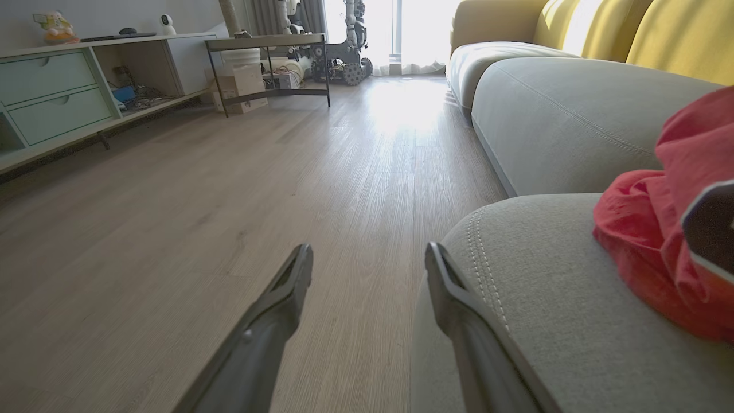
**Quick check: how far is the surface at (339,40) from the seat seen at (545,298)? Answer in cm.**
356.4 centimetres.

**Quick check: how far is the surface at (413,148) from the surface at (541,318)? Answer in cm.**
124.6 centimetres.

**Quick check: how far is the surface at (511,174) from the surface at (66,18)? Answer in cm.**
233.7 centimetres.

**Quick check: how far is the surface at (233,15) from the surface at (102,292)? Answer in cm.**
255.3 centimetres.

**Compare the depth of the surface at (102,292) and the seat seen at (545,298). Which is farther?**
The surface at (102,292).

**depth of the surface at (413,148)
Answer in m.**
1.362 metres.

